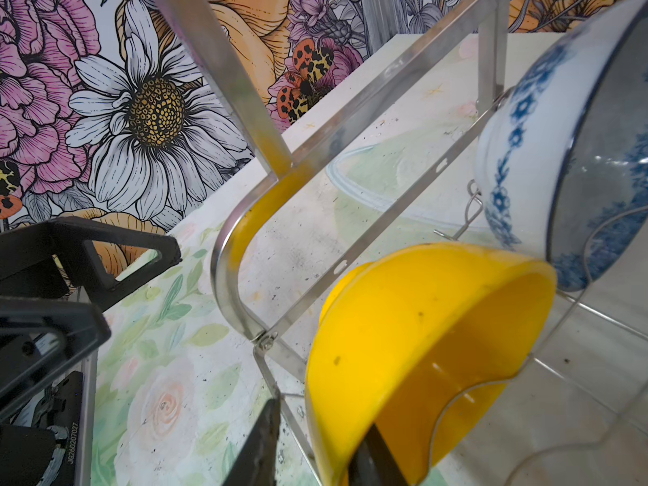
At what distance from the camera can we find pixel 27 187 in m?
0.400

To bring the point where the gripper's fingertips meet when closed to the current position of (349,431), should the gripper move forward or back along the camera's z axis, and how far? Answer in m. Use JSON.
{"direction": "back", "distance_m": 0.023}

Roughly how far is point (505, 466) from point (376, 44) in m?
0.673

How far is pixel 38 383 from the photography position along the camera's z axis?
95 mm

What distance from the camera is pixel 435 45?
0.157 metres

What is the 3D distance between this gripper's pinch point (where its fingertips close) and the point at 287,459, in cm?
14.6

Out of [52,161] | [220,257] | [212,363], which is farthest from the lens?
[52,161]

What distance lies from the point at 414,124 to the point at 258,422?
0.374m

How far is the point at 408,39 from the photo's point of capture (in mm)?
513

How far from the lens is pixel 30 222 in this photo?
418 millimetres

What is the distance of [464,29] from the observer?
6.46 inches

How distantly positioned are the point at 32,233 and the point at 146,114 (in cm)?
35.8

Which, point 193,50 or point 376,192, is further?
point 376,192

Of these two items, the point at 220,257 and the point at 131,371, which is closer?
the point at 220,257

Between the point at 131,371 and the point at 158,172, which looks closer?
the point at 131,371

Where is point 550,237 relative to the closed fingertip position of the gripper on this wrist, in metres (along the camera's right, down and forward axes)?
(0.091, -0.057, 0.017)

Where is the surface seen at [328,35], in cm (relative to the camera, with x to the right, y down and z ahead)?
(0.6, -37.1, 54.3)

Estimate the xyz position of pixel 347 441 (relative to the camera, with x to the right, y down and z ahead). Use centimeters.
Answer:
(0.6, 4.8, 6.8)

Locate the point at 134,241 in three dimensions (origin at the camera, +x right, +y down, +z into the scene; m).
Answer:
(-0.130, 0.000, 0.181)

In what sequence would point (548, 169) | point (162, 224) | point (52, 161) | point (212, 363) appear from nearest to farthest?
point (548, 169)
point (212, 363)
point (52, 161)
point (162, 224)

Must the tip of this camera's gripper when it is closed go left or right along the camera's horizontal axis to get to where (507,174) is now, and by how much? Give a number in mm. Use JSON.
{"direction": "right", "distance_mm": 77}

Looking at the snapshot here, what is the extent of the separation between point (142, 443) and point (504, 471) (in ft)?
1.009

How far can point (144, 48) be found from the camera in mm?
408

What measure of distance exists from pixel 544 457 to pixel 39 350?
0.248m

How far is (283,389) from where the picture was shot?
22.9 cm

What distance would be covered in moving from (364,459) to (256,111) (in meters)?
0.122

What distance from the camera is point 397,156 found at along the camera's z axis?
344mm
